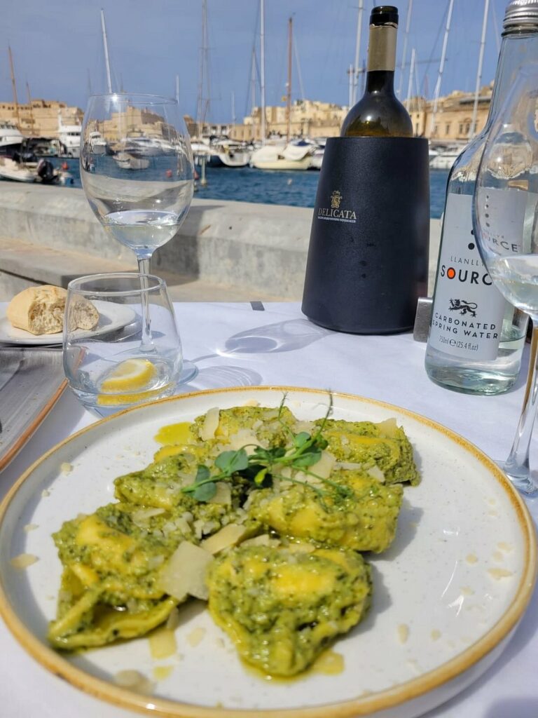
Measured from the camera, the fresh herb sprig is 0.39 meters away.
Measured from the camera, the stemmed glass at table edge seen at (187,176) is 0.57 meters away.
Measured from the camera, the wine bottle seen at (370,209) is 0.63 meters away.
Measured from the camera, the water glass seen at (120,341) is 0.54 meters away.
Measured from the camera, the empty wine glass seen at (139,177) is 0.57 meters away.
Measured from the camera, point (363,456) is 0.41 meters away.
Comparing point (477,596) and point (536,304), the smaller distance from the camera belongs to point (477,596).
